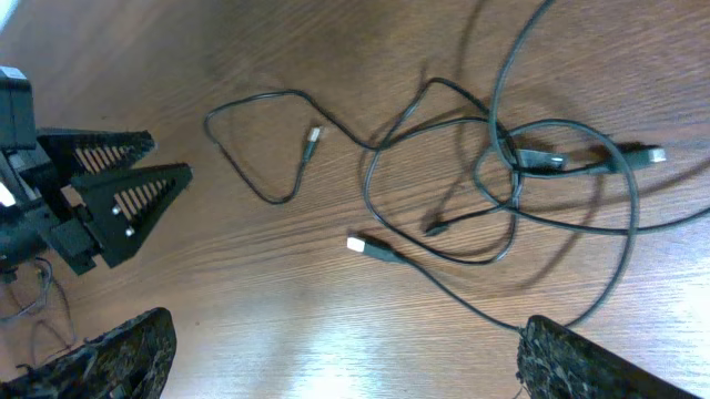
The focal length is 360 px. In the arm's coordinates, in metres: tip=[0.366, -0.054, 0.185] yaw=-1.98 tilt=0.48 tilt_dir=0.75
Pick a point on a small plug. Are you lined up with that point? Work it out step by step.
Small plug: at (368, 245)
Where the gripper would land: (467, 189)
Offset right in the picture: about -0.077 m
Offset up in the picture: about -0.056 m
Picture right, in the arm's axes = (cos(yaw), sin(yaw)) = (cos(-1.98), sin(-1.98)) = (-0.398, -0.917)
Picture up, in the arm's axes = (-sin(yaw), cos(yaw)) = (0.917, -0.398)
Move = offset right * picture right + offset up * picture up = -0.077 * (-0.398, -0.917) + (-0.056) * (0.917, -0.398) = (-0.021, 0.093) m
New position = tip + move = (0.366, -0.054) + (-0.021, 0.093) = (0.345, 0.039) m
Length of the move = sqrt((-0.021)^2 + 0.093^2) = 0.095 m
Lined up (within 0.02 m)? 0.095 >= 0.02, so no
